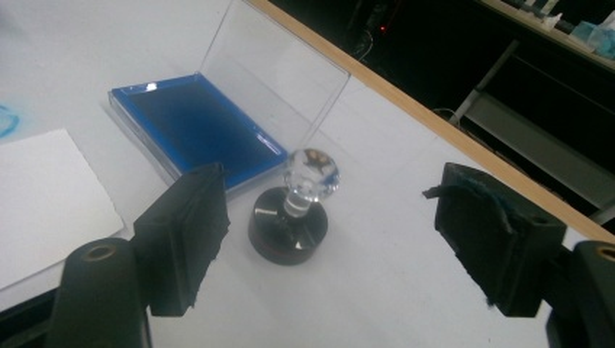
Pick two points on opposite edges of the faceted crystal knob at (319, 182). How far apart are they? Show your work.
Actual size ~ 3.1 cm
Edge pixels: (286, 182), (338, 182)
Size in pixels = 338 - 286 = 52 px
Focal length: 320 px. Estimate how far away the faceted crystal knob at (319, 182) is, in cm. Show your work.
Depth = focal length * actual size / size in pixels = 320 * 3.1 / 52 = 19.1 cm
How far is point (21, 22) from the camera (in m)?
0.304
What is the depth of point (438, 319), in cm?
22.1
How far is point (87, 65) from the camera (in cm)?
29.1
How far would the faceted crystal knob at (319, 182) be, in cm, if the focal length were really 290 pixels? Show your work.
Depth = focal length * actual size / size in pixels = 290 * 3.1 / 52 = 17.3 cm
